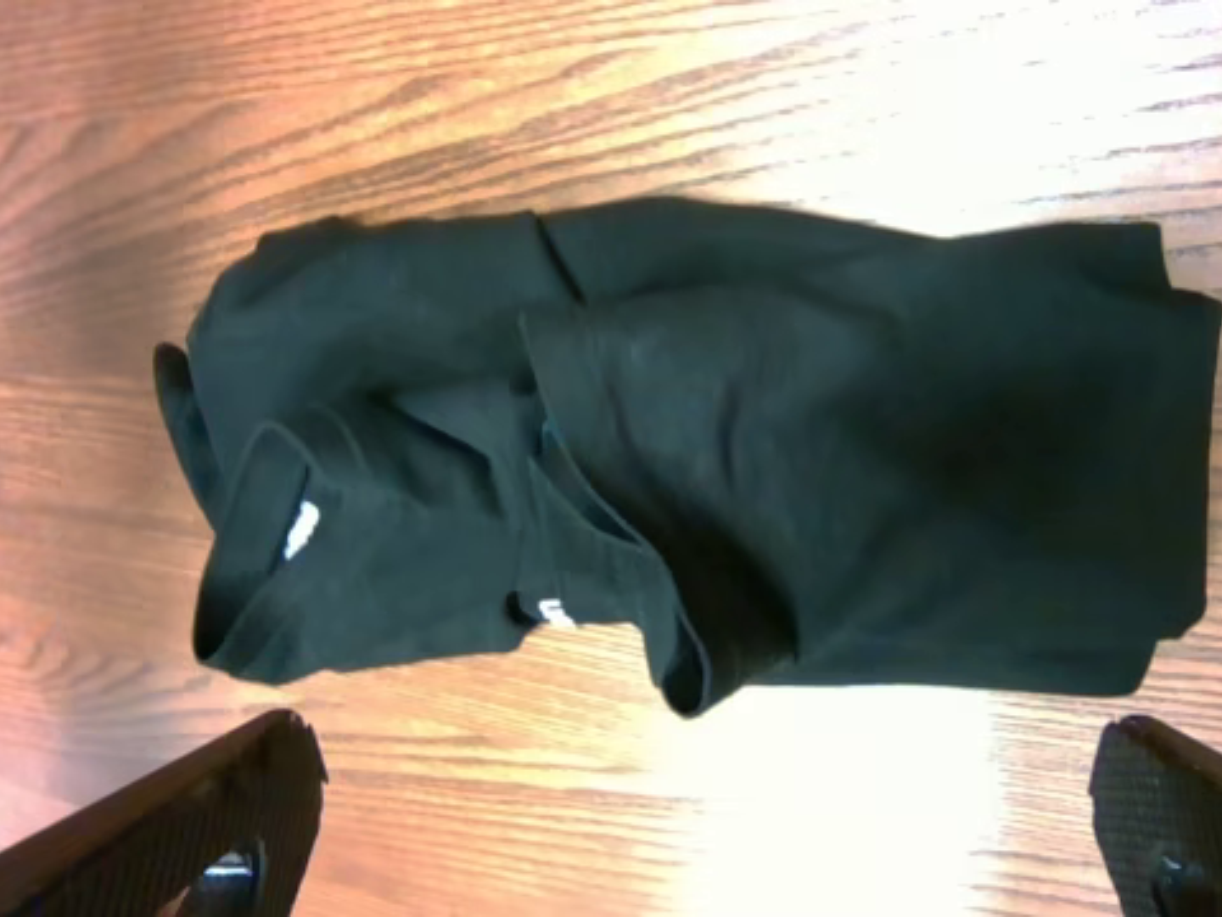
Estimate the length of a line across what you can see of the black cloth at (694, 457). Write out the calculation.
Actual size ≈ 38.0 cm
Opposite edges: (170, 429), (1205, 485)
Size in the image = sqrt((1205 - 170)^2 + (485 - 429)^2) = 1037 px
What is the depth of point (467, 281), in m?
0.282
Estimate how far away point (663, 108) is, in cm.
27.7
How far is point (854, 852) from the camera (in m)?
0.329
